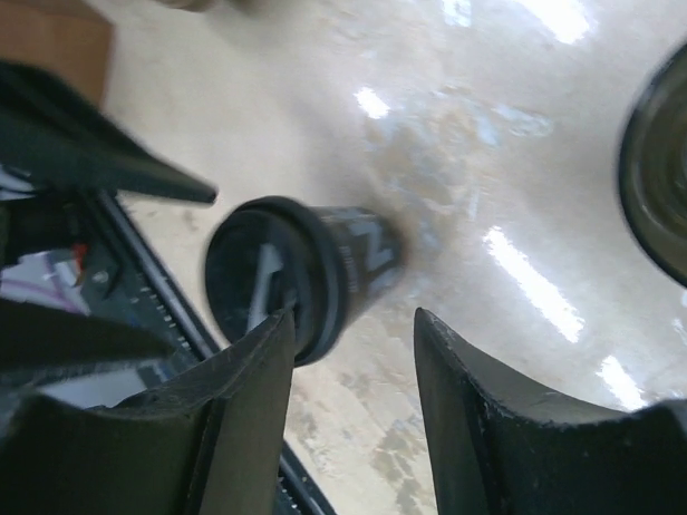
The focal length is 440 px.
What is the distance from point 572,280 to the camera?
0.763ft

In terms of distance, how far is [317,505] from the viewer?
0.400 meters

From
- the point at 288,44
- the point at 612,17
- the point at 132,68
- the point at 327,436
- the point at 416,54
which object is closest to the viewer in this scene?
the point at 612,17

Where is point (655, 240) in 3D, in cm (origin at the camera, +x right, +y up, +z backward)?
(9.6, 0.5, -13.2)

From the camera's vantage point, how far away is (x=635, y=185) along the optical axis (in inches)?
5.17

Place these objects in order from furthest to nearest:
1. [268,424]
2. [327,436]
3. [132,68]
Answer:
[132,68] > [327,436] > [268,424]

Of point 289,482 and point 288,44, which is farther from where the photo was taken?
point 289,482

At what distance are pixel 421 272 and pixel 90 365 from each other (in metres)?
0.191

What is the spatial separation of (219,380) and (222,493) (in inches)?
0.81

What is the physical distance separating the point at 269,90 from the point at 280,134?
1.28 inches

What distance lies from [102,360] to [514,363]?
218 mm

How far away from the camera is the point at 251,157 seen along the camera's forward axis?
1.147 ft

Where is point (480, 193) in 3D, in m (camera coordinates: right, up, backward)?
(0.079, 0.037, -0.252)

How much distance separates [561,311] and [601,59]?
5.09 inches

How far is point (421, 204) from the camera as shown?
0.902 ft

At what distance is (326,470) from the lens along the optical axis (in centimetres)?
38.0

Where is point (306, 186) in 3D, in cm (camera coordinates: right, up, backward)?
(-2.7, 5.2, -32.5)

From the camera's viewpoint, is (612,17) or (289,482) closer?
(612,17)

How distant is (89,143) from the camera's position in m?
0.149

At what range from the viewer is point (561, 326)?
0.241m

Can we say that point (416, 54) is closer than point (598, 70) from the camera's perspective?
No

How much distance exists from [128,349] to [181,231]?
262 mm

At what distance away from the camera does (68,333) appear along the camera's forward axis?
17.7 centimetres
